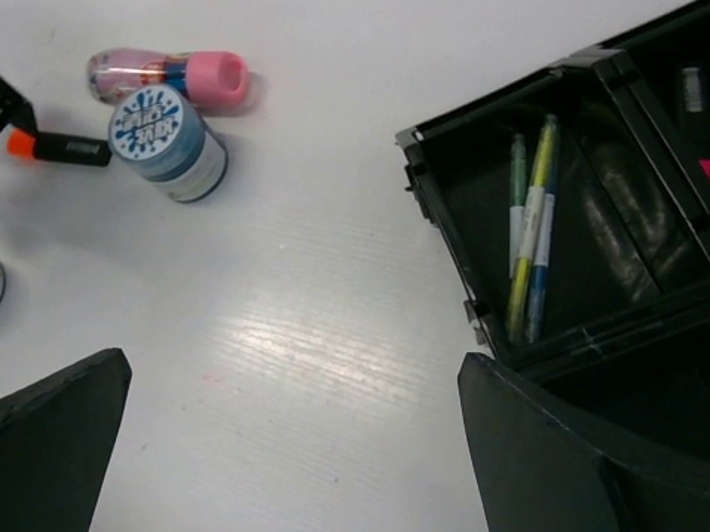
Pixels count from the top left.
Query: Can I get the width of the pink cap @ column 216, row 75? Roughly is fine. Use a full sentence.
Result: The span of the pink cap @ column 216, row 75 from edge to edge is 5 cm.
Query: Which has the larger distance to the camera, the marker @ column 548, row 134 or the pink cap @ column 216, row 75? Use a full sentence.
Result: Between the pink cap @ column 216, row 75 and the marker @ column 548, row 134, the one that lies farther from the camera is the pink cap.
